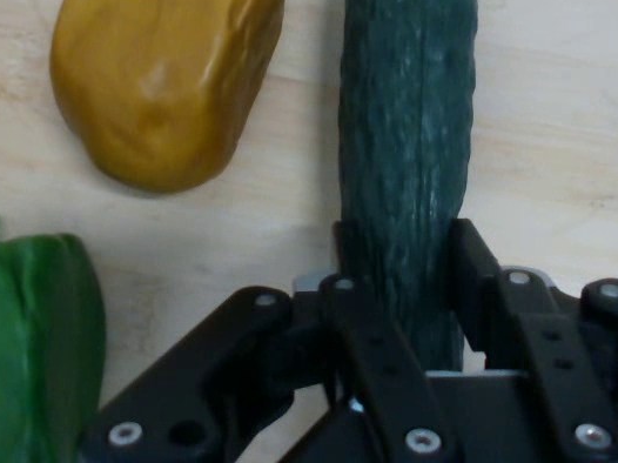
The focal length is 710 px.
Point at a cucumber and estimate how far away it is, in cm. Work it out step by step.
Position in the image: (408, 133)
Edges: (339, 128), (470, 135)
Span in the image = sqrt((470 - 339)**2 + (135 - 128)**2) = 131 px
Actual span ~ 3.6 cm
Depth = focal length * actual span / span in the image = 710 * 3.6 / 131 = 19.5 cm
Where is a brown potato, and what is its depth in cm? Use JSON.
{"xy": [167, 40], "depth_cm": 19.1}
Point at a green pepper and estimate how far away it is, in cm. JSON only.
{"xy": [1, 346], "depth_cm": 16.5}
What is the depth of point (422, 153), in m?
0.189
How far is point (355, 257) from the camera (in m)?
0.181
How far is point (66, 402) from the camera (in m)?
0.181
